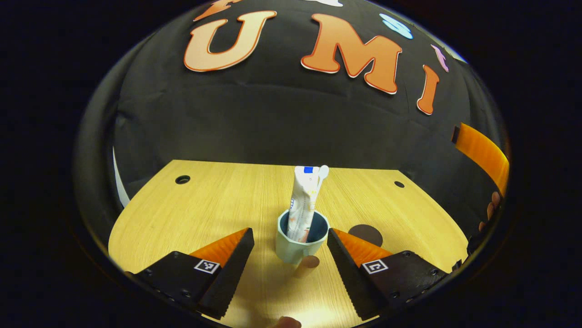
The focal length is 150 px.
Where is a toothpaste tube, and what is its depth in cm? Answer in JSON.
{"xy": [303, 196], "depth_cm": 19.5}
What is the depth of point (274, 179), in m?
0.53
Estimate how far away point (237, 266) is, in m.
0.09
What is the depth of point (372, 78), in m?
0.37
